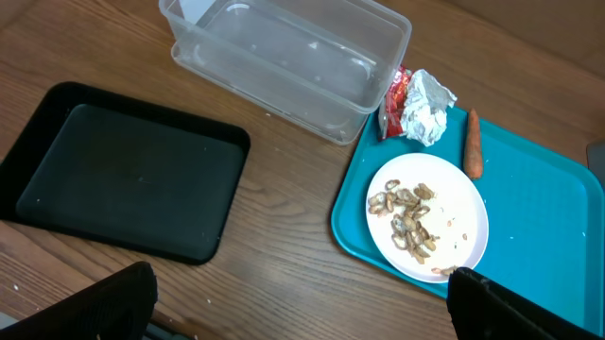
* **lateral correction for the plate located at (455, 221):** right
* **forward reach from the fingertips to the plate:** 30.1cm
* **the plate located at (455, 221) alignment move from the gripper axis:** 22.3cm to the right, 19.2cm down
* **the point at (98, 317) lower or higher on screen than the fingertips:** lower
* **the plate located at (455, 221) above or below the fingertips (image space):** above
